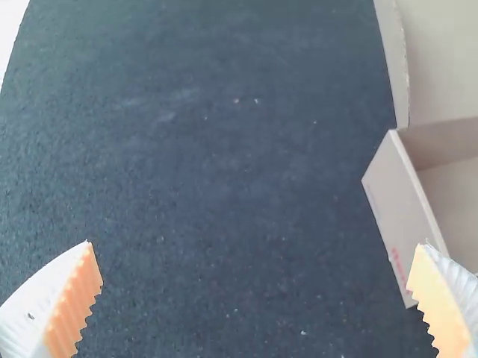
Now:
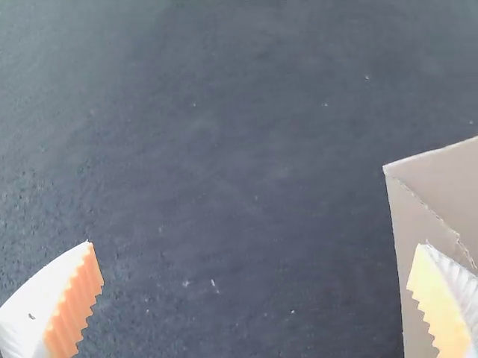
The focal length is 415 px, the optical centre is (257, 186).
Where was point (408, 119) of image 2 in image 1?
hidden
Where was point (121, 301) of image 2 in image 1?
[184, 113]
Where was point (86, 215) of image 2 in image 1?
[159, 62]
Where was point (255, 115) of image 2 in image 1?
[285, 12]
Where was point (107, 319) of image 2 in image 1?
[171, 125]
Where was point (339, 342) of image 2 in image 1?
[349, 146]
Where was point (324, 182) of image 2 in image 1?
[334, 50]
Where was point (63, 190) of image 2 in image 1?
[140, 49]
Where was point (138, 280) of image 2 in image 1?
[199, 99]
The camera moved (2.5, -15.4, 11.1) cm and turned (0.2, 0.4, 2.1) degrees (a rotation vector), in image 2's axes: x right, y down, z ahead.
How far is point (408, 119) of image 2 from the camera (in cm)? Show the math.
In image 1: hidden, so can't triangulate
Estimated depth ≈ 36.8 cm
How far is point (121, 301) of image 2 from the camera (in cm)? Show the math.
In image 1: (184, 113)
Lens distortion: too large to triangulate
Estimated depth ≈ 28.2 cm
